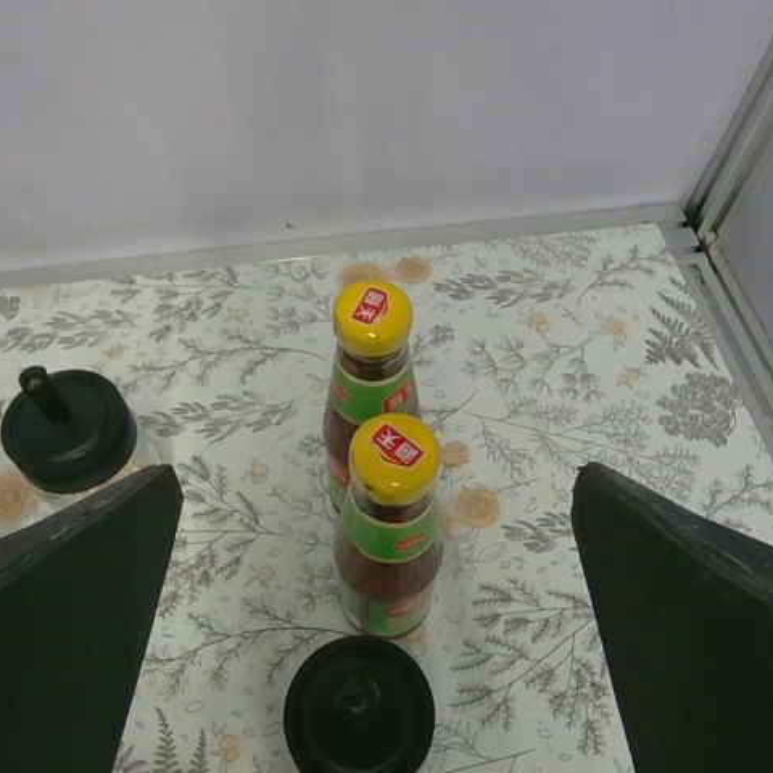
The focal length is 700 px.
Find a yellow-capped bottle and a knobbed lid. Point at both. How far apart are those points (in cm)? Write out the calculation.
Yellow-capped bottle: at (371, 313), depth ≈ 28.5 cm
Knobbed lid: at (68, 430), depth ≈ 34.5 cm
Difference in the image plane ≈ 15.9 cm
Depth difference = 34.5 − 28.5 = 6.0 cm
Straight-line distance = √(difference in the image plane² + depth difference²) = √(15.9² + 6.0²) = 17.0 cm
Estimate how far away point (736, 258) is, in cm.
59.4
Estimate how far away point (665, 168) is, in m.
0.581
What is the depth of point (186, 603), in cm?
41.0
